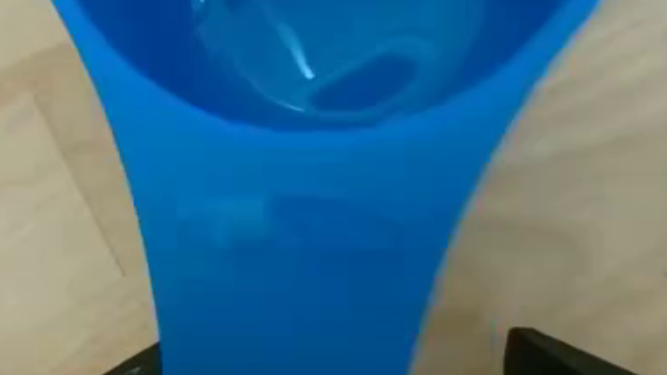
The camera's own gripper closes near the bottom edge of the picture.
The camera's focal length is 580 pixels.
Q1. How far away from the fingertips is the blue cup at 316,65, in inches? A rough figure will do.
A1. 2

